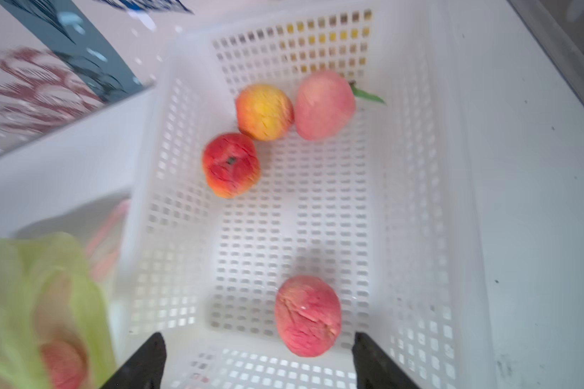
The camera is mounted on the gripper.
Before grasping the white basket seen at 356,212, should you move the gripper right?
A. Yes
B. No

A

How far ahead, along the approach direction, is the peach seen at 264,104 from the gripper fingers?
A. 36.6 cm
B. 21.4 cm
C. 12.5 cm
D. 62.5 cm

B

How far laterally do the gripper fingers have to travel to be aligned with the peach seen at 264,104 in centimeters?

Right by 0.5 cm.

Quick check: fingertips to the white basket, along the approach axis, how far?
A. 4.4 cm
B. 17.3 cm
C. 8.8 cm

B

